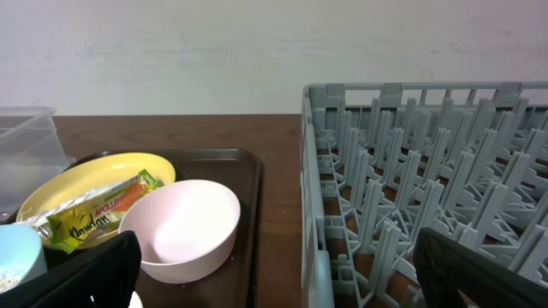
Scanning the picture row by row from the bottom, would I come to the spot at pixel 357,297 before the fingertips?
Yes.
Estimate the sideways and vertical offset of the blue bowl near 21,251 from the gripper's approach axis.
To line the gripper up with the blue bowl near 21,251 in its own frame, it should move 24.1 centimetres left and 12.6 centimetres down.
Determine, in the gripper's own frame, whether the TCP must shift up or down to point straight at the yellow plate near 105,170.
It's down.
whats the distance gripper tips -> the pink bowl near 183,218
Something like 24.9 centimetres.
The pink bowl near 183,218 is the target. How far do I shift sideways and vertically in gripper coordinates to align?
The gripper should go 10.2 centimetres left and 13.0 centimetres down.
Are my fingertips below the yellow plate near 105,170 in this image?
Yes.
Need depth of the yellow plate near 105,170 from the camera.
About 42.1 centimetres.
